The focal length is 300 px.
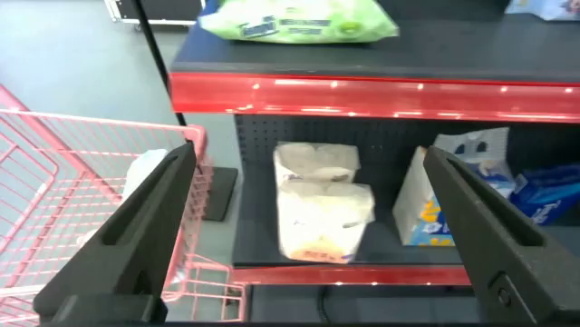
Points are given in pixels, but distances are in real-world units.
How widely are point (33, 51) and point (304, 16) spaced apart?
8.701 ft

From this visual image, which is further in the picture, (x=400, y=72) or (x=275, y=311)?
(x=275, y=311)

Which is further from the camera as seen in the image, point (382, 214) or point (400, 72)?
point (382, 214)

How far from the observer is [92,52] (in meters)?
2.108

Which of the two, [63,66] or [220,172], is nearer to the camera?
[220,172]

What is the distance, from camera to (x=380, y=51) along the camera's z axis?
319 millimetres

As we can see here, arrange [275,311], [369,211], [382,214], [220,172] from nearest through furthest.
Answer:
[369,211]
[382,214]
[275,311]
[220,172]

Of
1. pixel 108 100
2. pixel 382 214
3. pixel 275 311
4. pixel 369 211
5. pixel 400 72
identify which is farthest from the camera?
pixel 108 100

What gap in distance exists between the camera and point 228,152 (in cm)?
144.8

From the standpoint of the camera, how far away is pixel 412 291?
954 mm

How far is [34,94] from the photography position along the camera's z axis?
180.1 cm

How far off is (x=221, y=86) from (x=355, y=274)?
1.508ft

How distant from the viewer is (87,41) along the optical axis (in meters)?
2.202

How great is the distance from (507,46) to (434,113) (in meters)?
0.131

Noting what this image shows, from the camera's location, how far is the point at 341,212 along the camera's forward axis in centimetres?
50.3

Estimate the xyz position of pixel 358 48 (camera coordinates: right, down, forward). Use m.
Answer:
(0.075, -0.133, 0.323)

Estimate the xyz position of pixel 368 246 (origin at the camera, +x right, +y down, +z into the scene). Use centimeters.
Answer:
(16.5, 15.3, 62.4)

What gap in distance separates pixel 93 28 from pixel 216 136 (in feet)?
5.534

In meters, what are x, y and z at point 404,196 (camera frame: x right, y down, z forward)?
(0.236, 0.049, 0.612)

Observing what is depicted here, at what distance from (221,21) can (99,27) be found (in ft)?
8.696

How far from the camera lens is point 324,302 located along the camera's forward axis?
0.932 metres

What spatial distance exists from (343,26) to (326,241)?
0.357 m

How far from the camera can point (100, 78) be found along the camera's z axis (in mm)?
1903
